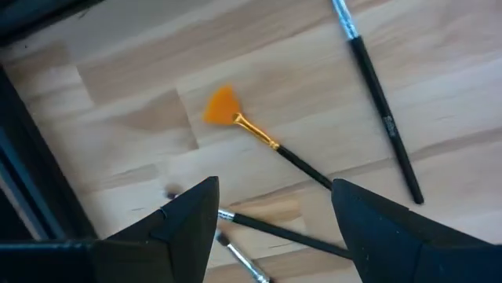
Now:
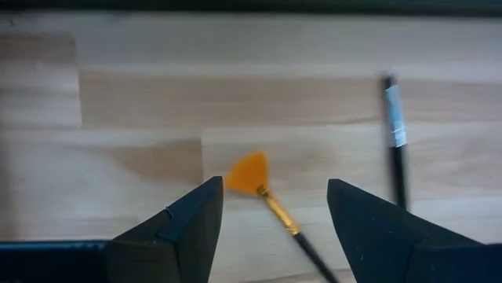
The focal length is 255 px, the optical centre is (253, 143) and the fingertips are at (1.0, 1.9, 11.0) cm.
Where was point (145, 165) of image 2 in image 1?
[145, 122]
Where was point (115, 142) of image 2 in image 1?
[120, 111]
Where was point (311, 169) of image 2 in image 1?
[279, 86]
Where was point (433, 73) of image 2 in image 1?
out of view
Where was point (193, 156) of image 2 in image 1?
[176, 106]
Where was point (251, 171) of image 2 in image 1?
[223, 105]
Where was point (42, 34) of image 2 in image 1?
[46, 47]
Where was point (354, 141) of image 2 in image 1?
[310, 48]
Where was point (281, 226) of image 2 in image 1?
[263, 144]
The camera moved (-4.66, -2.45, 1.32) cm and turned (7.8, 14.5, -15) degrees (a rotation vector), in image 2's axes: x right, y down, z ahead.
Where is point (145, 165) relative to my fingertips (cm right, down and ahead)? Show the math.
In image 1: (145, 122)
Lens distortion: small
Corrected for the turn = (145, 122) rotated by (-7.8, -14.5, 15) degrees = (67, 116)
Disparity in x = 67 - 145 = -78 px
Pixels from centre = 67 - 253 = -186 px
Depth = (focal length × move right - pixels from centre × move ahead) / disparity = (255 × (-4.66) - (-186) × 1.32) / (-78) = (-1188.3 - (-245.52)) / (-78) = -942.78 / (-78) = 12.1 cm
Right of the camera = (x - centre x) × depth / focal length = (145 - 253) × 12.1 / 255 = -5.1 cm
Down from the camera = (y - centre y) × depth / focal length = (165 - 143) × 12.1 / 255 = 1.0 cm
Offset = (right, down, depth) - fingertips = (-5.1, 1.0, 12.1) - (1.0, 1.9, 11.0) = (-6.1, -0.9, 1.1) cm
If I closed now, would that point be between the fingertips? no
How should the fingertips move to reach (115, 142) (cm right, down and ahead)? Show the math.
In image 1: (120, 111)
Lens distortion: small
Corrected for the turn = (120, 111) rotated by (-7.8, -14.5, 15) degrees = (39, 95)
Disparity in x = 39 - 115 = -76 px
Pixels from centre = 39 - 253 = -214 px
Depth = (focal length × move right - pixels from centre × move ahead) / disparity = (255 × (-4.66) - (-214) × 1.32) / (-76) = (-1188.3 - (-282.48)) / (-76) = -905.82 / (-76) = 11.9 cm
Right of the camera = (x - centre x) × depth / focal length = (115 - 253) × 11.9 / 255 = -6.4 cm
Down from the camera = (y - centre y) × depth / focal length = (142 - 143) × 11.9 / 255 = 0.0 cm
Offset = (right, down, depth) - fingertips = (-6.4, 0.0, 11.9) - (1.0, 1.9, 11.0) = (-7.4, -1.9, 0.9) cm
If I closed now, would that point be between the fingertips? no
